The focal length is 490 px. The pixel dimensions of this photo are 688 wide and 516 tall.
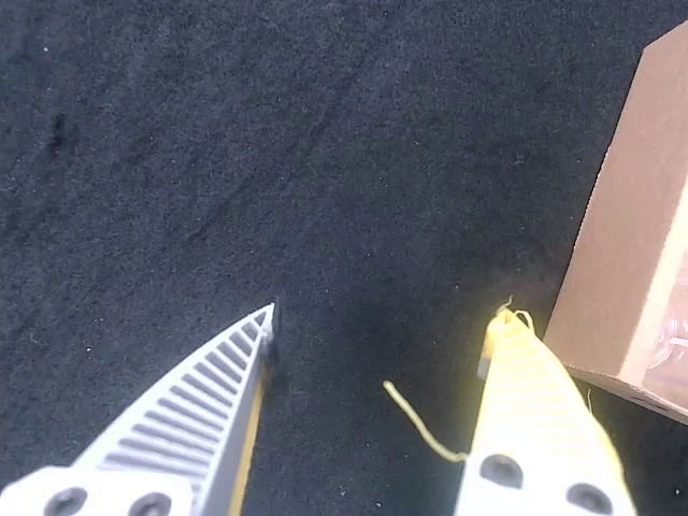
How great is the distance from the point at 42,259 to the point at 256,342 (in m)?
0.116

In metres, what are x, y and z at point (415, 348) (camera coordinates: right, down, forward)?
(0.035, 0.040, 0.202)

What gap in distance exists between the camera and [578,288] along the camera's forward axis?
20.1cm

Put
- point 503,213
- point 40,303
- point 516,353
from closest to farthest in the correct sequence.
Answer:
1. point 516,353
2. point 40,303
3. point 503,213

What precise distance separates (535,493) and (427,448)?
0.441ft

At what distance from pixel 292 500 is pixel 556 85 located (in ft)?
0.692

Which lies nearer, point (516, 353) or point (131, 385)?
point (516, 353)

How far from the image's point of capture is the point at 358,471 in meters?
0.194

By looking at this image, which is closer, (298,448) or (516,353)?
(516,353)

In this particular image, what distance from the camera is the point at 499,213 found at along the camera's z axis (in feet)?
0.698

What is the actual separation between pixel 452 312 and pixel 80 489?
0.529 ft

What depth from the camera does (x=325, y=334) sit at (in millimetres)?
197

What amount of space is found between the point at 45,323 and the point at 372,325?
0.409 feet

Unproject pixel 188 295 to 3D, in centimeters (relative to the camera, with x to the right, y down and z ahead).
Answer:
(-5.6, 1.6, 19.0)

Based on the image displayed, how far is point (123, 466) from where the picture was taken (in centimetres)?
7.9

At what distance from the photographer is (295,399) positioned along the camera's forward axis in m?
0.193

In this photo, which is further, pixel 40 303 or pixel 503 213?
pixel 503 213

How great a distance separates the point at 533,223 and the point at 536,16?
0.316ft

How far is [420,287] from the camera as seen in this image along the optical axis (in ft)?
0.672

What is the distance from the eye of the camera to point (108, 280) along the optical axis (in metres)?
0.187

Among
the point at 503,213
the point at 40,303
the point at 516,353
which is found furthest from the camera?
the point at 503,213

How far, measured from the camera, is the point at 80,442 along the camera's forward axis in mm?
180

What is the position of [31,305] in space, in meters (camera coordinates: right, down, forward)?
(-0.112, 0.020, 0.182)
